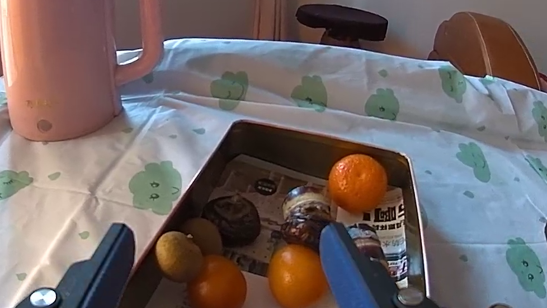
**Question:** Can you estimate how wide the yellow-brown round fruit located at (178, 257) actually is? Measure in metres. A rough figure will do. Just the number.
**Answer:** 0.03

**Question:** For the yellow-brown round fruit located at (178, 257) and the pink kettle, which is farther from the camera?
**Answer:** pink kettle

**Question:** Any idea how far the pink kettle located at (63, 75) is from the yellow-brown round fruit located at (178, 257)? Measure in metres. A rough figure will do. Just the number.
**Answer:** 0.24

